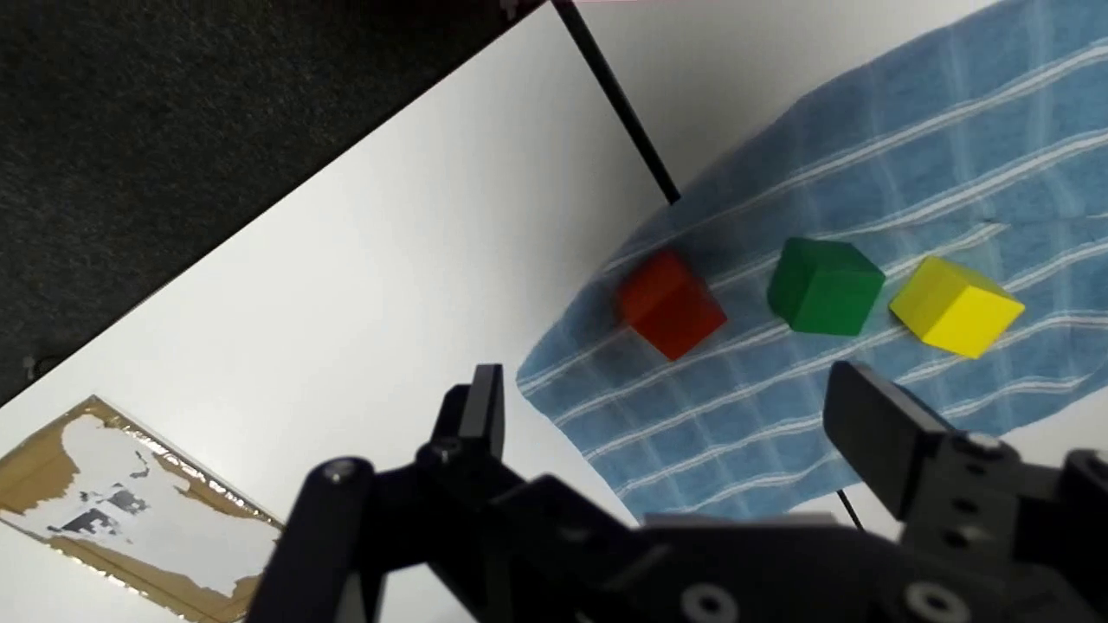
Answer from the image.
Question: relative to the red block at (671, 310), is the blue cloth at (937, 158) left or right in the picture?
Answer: Right.

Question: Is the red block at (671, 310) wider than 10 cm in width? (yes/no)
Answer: No.

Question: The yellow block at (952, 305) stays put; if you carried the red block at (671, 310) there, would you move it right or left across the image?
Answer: Right.

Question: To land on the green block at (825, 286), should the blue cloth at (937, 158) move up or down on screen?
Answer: Down.

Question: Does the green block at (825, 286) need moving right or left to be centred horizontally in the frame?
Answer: Left.

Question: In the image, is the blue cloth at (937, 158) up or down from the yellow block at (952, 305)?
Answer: Up.

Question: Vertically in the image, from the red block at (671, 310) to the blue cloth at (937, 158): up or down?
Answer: Up.

